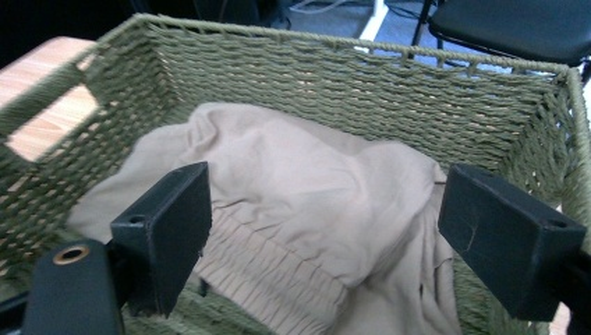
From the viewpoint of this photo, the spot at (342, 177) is 27.3 cm away.
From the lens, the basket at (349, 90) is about 27.4 cm away.
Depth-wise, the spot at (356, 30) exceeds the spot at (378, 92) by 139.6 cm.
